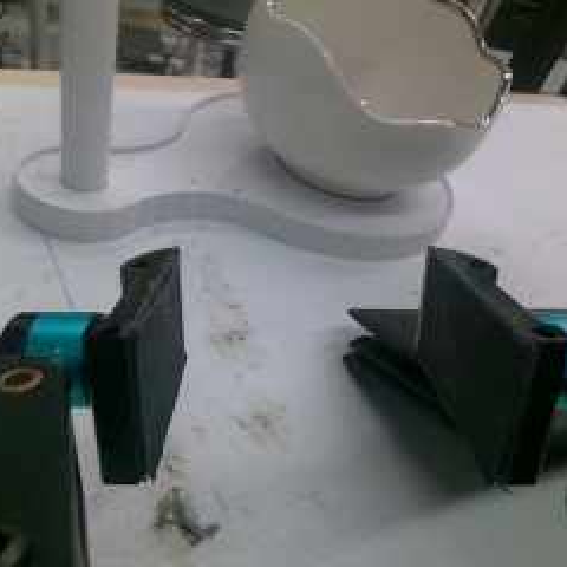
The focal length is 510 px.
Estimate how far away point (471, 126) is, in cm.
23.3
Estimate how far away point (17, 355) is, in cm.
7.7
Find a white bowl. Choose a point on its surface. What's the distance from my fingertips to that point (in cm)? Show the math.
Where the fingertips would meet: at (301, 317), depth ≈ 11.4 cm
White bowl: at (374, 79), depth ≈ 31.1 cm
Forward = object depth - fingertip depth = 31.1 - 11.4 = 19.7 cm
Right of the fingertips ≈ 6.1 cm
Down from the fingertips ≈ -13.2 cm
Distance = √(forward² + right² + down²) = √(19.7² + 6.1² + (-13.2)²) = 24.5 cm
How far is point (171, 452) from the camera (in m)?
0.156
